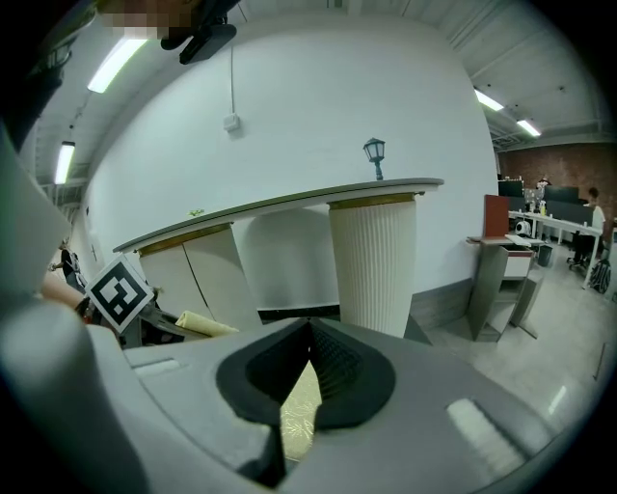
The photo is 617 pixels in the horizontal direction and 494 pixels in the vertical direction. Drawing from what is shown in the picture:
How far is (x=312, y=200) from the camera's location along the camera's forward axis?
0.290m

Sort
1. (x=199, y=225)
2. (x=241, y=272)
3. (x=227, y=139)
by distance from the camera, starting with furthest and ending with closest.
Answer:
(x=227, y=139) → (x=241, y=272) → (x=199, y=225)

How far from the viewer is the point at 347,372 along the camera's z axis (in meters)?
0.061

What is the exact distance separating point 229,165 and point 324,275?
852mm

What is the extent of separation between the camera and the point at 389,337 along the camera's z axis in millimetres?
70

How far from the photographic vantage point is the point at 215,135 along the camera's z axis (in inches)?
25.90

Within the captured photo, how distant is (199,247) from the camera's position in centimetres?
38.4

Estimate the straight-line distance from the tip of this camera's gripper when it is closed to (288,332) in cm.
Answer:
2.4

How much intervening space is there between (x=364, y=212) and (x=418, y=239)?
0.692 metres

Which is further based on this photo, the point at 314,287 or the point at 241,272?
the point at 314,287

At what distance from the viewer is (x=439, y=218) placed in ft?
2.376

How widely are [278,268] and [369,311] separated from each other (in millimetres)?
590

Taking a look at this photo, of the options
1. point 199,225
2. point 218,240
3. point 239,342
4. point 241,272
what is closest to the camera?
point 239,342

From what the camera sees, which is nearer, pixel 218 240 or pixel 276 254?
pixel 218 240

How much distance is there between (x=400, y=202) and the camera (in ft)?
1.029

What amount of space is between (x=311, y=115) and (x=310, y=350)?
936 millimetres

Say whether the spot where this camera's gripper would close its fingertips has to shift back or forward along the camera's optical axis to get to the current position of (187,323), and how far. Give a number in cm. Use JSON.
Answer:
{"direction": "forward", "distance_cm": 6.1}

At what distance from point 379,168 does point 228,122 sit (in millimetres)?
834

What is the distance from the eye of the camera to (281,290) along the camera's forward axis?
35.60 inches

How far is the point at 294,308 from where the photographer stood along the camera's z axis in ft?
3.067

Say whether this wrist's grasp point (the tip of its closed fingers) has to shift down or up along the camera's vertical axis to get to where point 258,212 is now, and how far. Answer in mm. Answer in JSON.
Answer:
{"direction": "up", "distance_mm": 127}

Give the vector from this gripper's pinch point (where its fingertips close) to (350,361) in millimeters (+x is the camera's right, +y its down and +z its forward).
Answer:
(28, 4, -46)

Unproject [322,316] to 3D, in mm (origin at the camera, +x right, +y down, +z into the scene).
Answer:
(91, 473, 921)

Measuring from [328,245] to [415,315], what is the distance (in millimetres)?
851

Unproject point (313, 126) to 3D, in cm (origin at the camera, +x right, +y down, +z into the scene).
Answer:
(2.6, -62.9, 63.7)

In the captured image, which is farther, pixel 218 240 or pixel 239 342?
pixel 218 240

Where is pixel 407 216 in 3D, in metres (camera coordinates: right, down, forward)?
(0.251, -0.077, 0.326)
